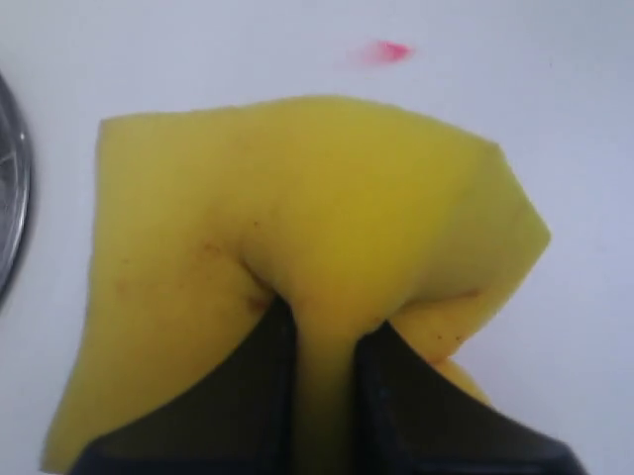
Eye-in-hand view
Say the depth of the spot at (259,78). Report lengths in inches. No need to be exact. Maybe 11 inches.
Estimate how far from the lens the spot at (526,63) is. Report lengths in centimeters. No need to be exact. Approximately 24 centimeters.
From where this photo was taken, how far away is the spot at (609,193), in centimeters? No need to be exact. About 22 centimeters.
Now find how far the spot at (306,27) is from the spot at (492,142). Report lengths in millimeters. Best guess: 118 millimeters.
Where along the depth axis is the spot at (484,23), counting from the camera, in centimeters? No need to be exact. 25 centimeters, roughly.
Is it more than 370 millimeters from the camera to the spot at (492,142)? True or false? false
